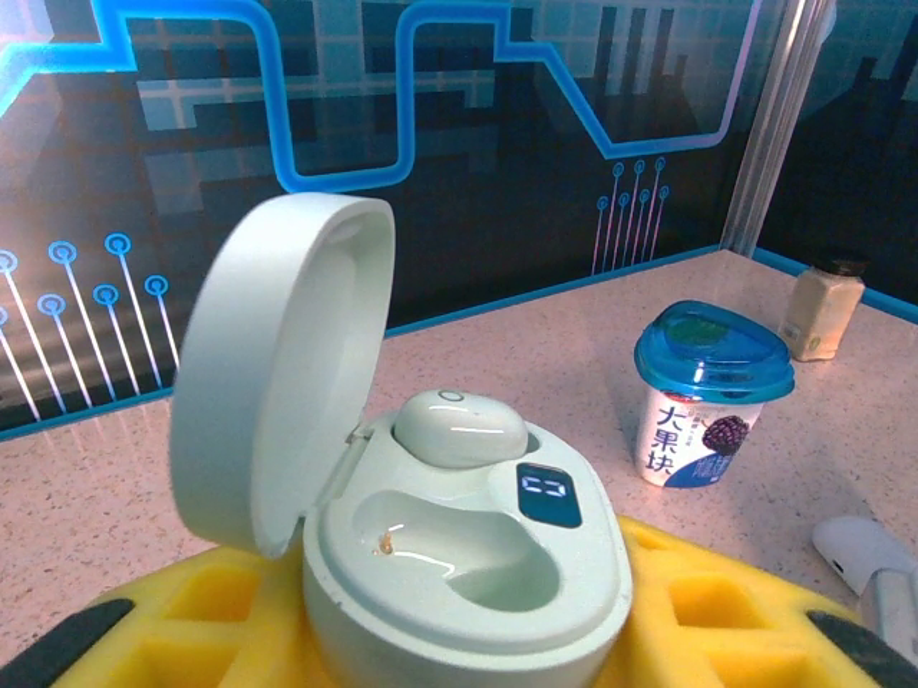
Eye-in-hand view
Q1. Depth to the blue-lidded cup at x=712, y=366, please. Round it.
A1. It's roughly 34 cm from the lens.

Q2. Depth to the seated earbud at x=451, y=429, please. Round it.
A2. It's roughly 8 cm from the lens.

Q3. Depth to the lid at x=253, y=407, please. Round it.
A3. It's roughly 5 cm from the lens.

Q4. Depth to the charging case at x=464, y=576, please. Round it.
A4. It's roughly 7 cm from the lens.

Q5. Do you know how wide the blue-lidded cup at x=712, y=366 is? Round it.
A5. 8 cm wide.

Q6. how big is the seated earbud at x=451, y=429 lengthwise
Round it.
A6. Somewhere around 2 cm.

